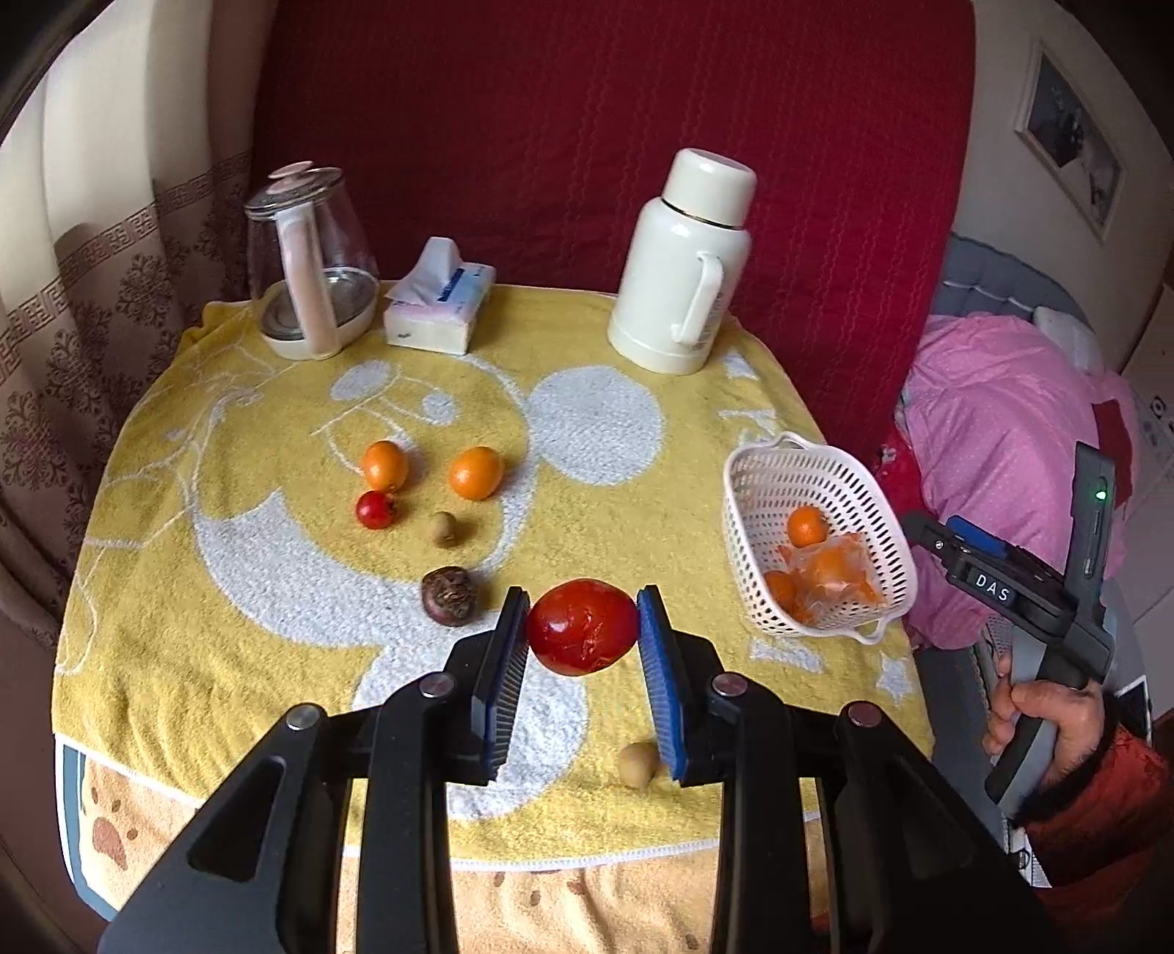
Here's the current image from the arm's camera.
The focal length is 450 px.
The 3D distance between the tissue pack at (434, 303) and the yellow towel at (230, 594) comes to 335 millimetres.
Side to side, the width of the red tomato at (585, 624) is about 29 millimetres.
